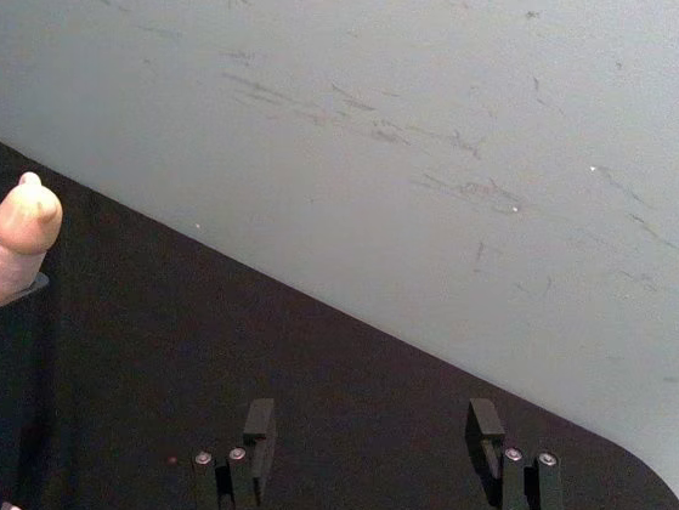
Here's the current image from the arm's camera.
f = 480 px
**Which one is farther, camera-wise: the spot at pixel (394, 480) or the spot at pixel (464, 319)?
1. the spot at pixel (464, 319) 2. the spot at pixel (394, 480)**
1

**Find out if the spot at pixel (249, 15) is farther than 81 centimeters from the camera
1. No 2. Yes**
1

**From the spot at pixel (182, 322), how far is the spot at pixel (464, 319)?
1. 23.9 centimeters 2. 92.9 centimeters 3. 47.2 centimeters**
1

